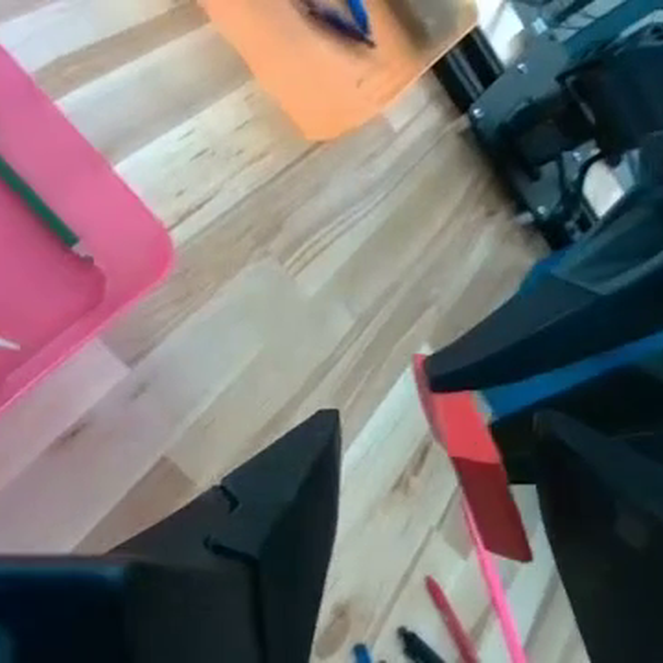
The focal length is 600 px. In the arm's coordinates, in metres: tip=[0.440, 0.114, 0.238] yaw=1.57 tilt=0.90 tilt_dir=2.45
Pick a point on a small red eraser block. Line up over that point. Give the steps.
Small red eraser block: at (452, 411)
Going straight down, the gripper lands at: (100, 493)
Gap right in the image ≈ 0.010 m
Gap up in the image ≈ 0.008 m
Image right, in the arm's axes = (cos(yaw), sin(yaw)) = (cos(1.57), sin(1.57)) = (0.001, 1.000)
Image up, in the arm's axes = (-sin(yaw), cos(yaw)) = (-1.000, 0.001)
Move = gap right × image right + gap up × image up = 0.010 × (0.001, 1.000) + 0.008 × (-1.000, 0.001) = (-0.008, 0.010) m
Goal = tip + move = (0.440, 0.114) + (-0.008, 0.010) = (0.432, 0.124) m
Distance to move = √((-0.008)² + 0.010²) = 0.013 m
Lined up to begin with (within 0.02 m)? 0.013 < 0.02, so yes
